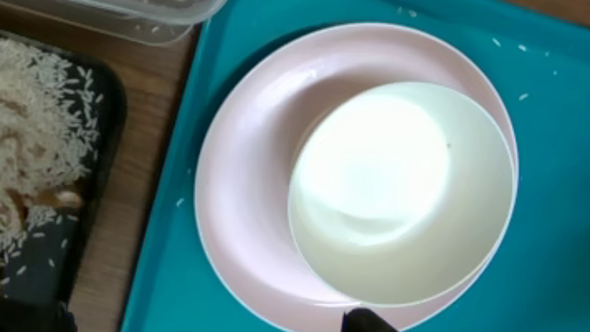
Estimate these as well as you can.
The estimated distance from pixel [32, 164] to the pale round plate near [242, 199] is 11.9cm.
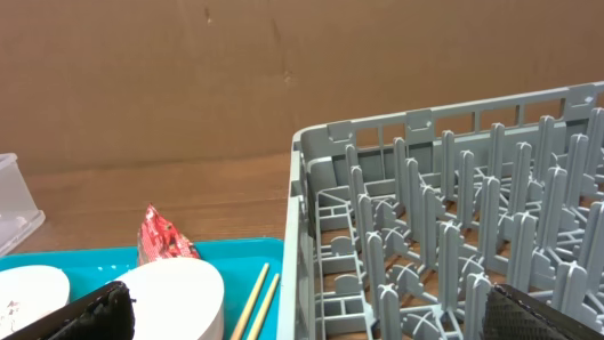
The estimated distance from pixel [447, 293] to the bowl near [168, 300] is 23.8cm.
